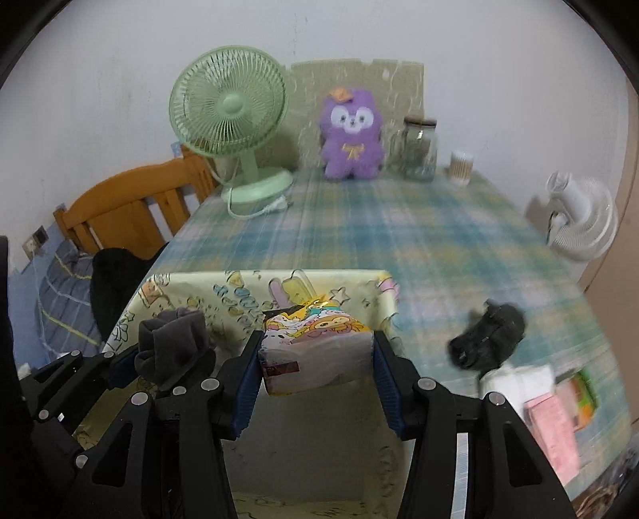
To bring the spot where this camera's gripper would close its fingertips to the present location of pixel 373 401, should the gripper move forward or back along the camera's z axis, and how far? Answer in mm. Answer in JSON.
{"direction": "forward", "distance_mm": 46}

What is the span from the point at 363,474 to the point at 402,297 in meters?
0.186

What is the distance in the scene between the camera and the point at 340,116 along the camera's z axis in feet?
1.462

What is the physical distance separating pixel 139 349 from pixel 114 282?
0.713 m

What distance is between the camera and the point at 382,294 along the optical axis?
14.5cm

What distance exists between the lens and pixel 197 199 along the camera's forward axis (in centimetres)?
63.0

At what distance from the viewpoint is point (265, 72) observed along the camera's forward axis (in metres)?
0.310

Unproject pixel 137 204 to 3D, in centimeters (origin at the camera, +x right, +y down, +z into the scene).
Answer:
(-60.5, -23.7, 64.2)

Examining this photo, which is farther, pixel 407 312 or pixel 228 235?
pixel 228 235

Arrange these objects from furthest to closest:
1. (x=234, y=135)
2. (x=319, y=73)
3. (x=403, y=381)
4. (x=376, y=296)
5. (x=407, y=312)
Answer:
1. (x=319, y=73)
2. (x=234, y=135)
3. (x=407, y=312)
4. (x=376, y=296)
5. (x=403, y=381)

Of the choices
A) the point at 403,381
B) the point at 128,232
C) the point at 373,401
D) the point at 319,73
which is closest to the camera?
the point at 403,381

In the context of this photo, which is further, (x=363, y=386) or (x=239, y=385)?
(x=363, y=386)

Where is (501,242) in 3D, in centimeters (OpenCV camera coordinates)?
(29.4, -5.3, 31.2)

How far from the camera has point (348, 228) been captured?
0.372m

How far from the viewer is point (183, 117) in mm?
309

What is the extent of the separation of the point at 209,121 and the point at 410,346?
0.438 metres

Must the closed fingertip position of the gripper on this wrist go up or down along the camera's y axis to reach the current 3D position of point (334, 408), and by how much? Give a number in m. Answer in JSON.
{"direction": "down", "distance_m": 0.069}

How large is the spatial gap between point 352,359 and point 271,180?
19.23 inches

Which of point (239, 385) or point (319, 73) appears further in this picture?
point (319, 73)

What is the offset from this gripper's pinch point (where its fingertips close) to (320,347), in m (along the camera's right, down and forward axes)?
(0.000, -0.006, -0.028)

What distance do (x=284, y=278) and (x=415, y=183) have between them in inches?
17.44

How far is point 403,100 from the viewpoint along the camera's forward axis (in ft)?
1.509

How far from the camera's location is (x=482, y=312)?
229 mm

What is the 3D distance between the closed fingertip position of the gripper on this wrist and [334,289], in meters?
0.047

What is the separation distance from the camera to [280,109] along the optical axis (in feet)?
1.238

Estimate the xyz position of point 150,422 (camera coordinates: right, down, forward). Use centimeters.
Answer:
(-5.3, 4.7, 5.4)
